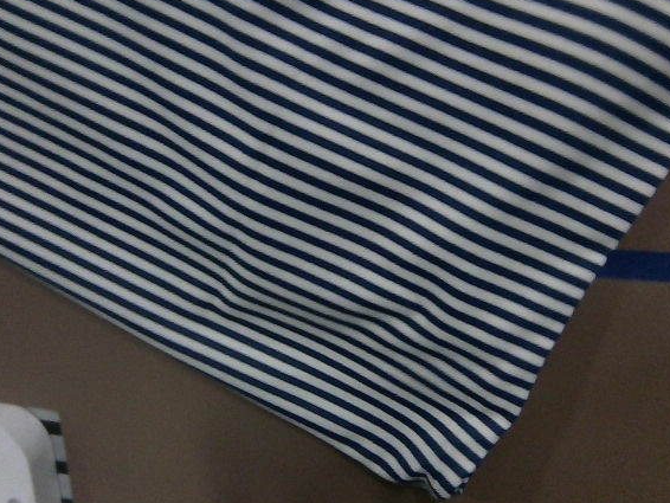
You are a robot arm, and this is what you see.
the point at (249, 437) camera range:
0.243 m
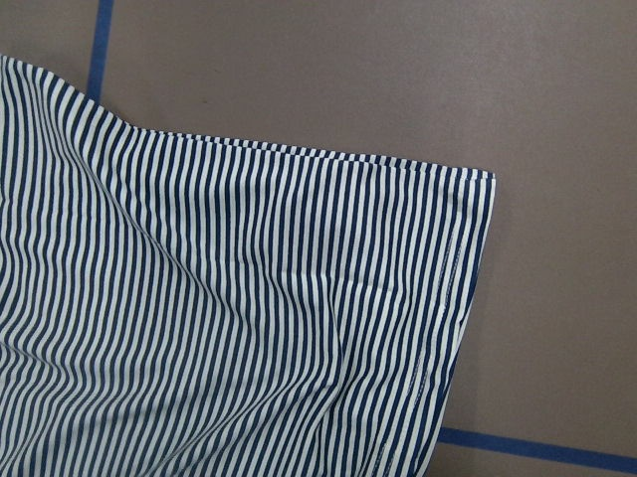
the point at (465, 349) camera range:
0.282 m
